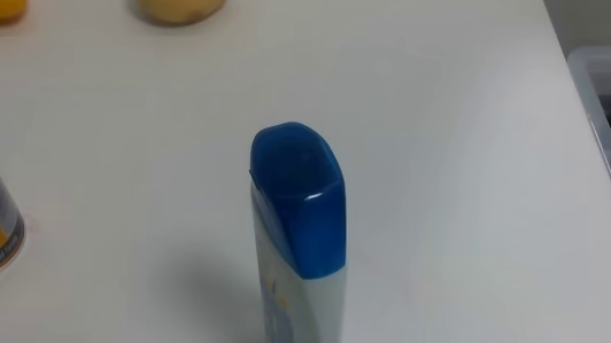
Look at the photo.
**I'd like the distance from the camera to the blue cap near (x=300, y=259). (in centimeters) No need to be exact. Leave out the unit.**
28

